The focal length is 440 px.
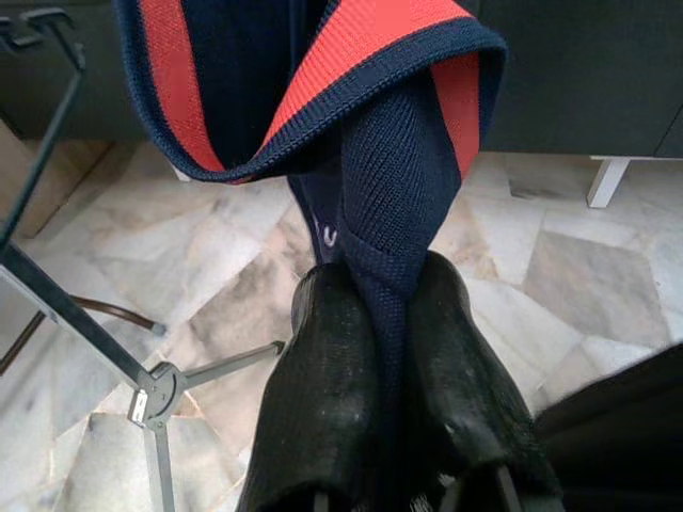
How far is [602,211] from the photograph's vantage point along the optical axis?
39.15 inches

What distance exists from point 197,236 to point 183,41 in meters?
1.05

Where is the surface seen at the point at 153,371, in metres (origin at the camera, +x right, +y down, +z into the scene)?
(-0.232, 0.141, 0.516)

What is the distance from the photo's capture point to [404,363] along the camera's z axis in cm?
6.6

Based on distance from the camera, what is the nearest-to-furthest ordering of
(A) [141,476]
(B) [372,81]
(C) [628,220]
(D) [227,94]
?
1. (B) [372,81]
2. (D) [227,94]
3. (A) [141,476]
4. (C) [628,220]

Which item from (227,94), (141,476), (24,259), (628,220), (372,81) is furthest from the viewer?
(628,220)

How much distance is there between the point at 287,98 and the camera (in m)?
0.07

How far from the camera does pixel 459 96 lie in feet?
0.26

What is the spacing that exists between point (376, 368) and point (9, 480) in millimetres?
990

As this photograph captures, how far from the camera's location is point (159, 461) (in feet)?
1.73

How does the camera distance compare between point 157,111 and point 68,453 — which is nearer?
point 157,111

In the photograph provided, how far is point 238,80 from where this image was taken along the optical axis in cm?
9.8

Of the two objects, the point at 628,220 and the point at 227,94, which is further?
the point at 628,220

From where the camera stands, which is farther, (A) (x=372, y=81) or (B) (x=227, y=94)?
(B) (x=227, y=94)

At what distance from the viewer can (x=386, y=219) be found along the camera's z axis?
0.07 meters

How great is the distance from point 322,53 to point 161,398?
54.0 centimetres

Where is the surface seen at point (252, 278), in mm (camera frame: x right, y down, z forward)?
(-211, 55, 979)

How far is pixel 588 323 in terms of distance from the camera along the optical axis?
83.5cm

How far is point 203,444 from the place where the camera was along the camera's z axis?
2.474 ft

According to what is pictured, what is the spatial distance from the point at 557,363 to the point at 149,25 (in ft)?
2.85

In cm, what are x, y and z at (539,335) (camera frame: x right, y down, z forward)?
(37.7, 15.6, 82.7)

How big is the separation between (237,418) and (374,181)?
80.0 centimetres
